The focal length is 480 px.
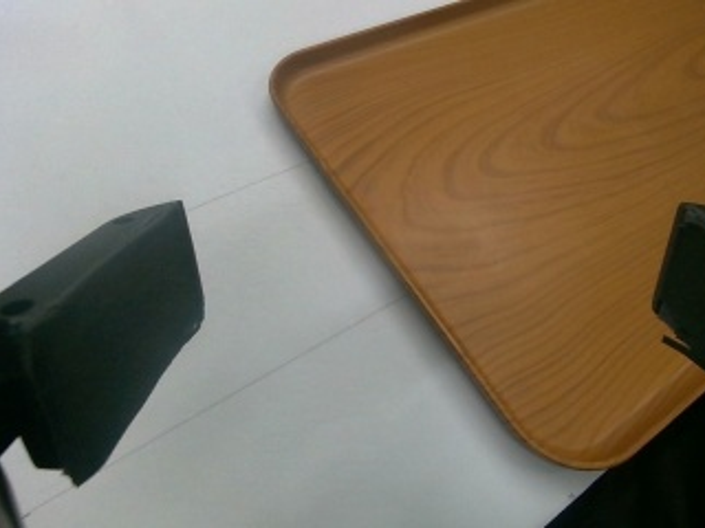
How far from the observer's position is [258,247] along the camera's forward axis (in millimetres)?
227

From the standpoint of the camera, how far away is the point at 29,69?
279 millimetres

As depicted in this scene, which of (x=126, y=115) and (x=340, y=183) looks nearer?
(x=340, y=183)

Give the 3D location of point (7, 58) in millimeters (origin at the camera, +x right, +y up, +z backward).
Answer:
(-191, 115, -283)

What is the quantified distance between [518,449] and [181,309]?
0.151m

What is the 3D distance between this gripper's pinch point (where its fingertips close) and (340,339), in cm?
10.7

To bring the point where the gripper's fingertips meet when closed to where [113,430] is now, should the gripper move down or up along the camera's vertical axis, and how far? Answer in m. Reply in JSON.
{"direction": "down", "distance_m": 0.029}

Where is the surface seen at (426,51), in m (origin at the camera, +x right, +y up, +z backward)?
(0.048, 0.136, -0.302)

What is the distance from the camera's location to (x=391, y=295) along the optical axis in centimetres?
21.7

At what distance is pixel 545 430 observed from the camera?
0.187 m

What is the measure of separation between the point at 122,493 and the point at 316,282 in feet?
0.350

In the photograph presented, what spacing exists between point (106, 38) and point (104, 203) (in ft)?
0.412

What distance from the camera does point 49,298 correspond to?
0.063 meters

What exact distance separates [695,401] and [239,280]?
20.3 cm

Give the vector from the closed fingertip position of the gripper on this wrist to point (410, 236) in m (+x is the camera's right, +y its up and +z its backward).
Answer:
(0.014, 0.009, -0.125)

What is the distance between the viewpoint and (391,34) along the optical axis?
0.302 meters

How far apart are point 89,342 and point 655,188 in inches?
11.07

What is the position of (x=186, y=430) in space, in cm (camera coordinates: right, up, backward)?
(-6.2, -6.3, -18.5)

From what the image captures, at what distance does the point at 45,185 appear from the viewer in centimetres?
23.9

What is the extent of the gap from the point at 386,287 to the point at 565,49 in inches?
8.71

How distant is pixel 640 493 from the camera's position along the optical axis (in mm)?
175

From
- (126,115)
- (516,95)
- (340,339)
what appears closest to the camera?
(340,339)

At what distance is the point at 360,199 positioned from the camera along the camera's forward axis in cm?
24.2

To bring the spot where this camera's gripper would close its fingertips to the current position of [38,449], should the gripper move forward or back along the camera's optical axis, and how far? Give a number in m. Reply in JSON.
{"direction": "back", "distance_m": 0.042}

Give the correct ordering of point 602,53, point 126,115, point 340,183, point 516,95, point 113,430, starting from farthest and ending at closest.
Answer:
1. point 602,53
2. point 516,95
3. point 126,115
4. point 340,183
5. point 113,430

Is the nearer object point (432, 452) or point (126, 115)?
point (432, 452)
